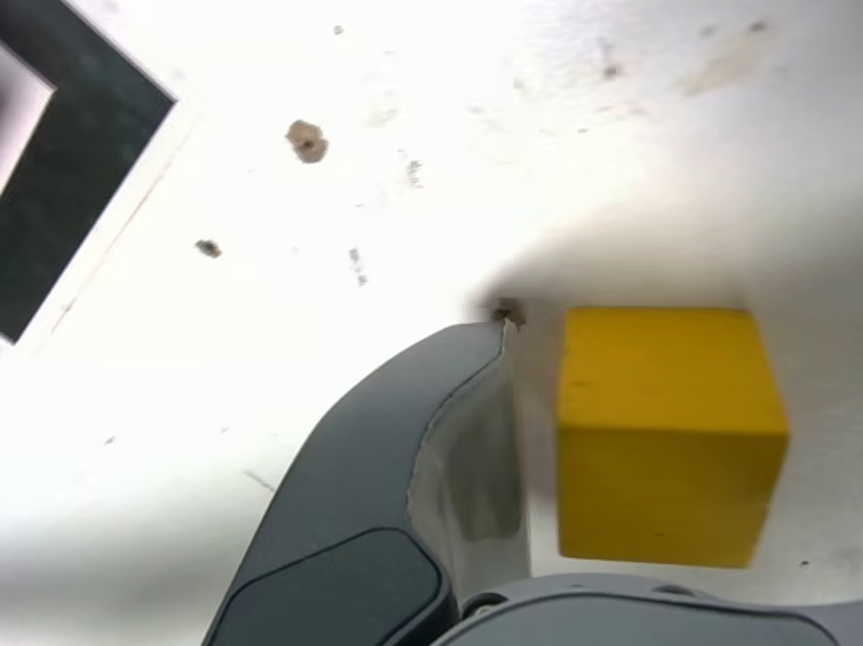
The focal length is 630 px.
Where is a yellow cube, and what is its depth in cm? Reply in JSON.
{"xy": [668, 435], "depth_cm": 10.8}
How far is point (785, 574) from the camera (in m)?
0.19
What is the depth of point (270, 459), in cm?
19.0
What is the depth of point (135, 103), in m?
0.12
